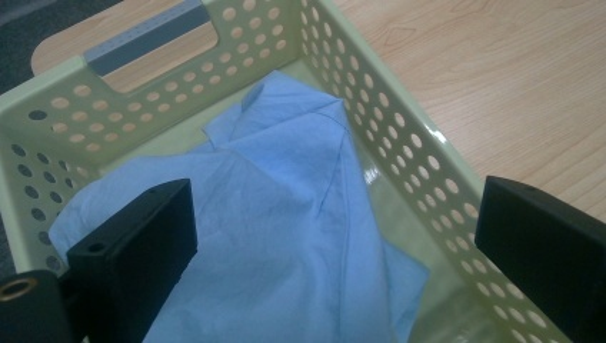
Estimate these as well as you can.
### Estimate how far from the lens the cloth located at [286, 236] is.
15.2 cm

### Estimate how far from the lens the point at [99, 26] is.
30.0 cm

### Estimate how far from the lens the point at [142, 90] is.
21.6 cm

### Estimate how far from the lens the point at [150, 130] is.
24.9 cm

